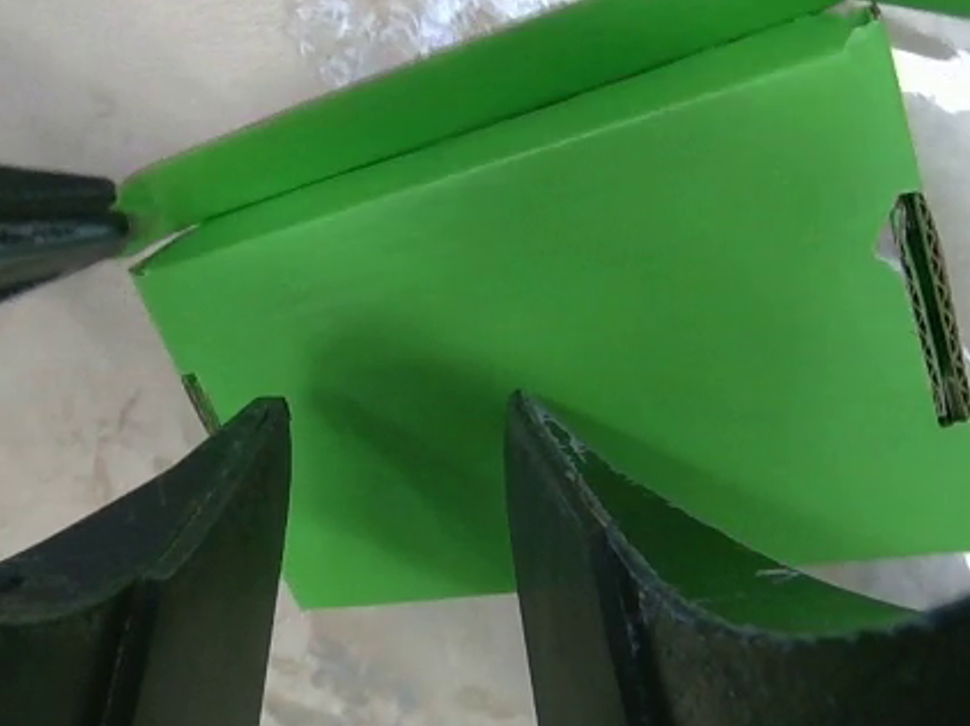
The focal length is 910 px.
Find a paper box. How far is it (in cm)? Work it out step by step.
Pixel: (614, 272)
Edge pixels: (140, 295), (932, 224)
Apparent span = sqrt((932 - 140)^2 + (295 - 224)^2) = 795 px
True span: about 13.0 cm
Distance from the camera = focal length * true span / apparent span = 910 * 13.0 / 795 = 14.9 cm
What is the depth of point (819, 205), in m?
0.127
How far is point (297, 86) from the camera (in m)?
0.198
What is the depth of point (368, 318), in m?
0.157
